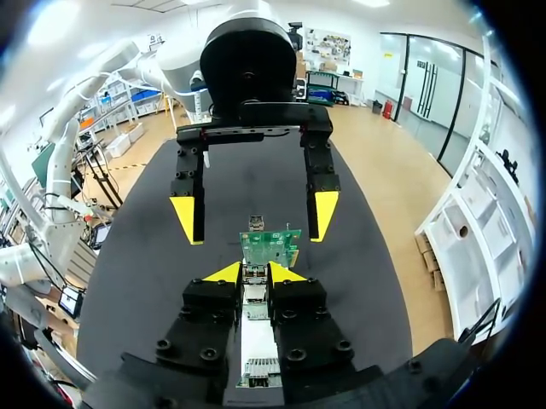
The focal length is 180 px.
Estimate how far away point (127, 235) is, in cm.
34.8
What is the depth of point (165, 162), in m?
0.559
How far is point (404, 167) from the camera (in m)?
1.752
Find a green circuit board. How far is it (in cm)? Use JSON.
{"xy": [264, 247], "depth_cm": 20.3}
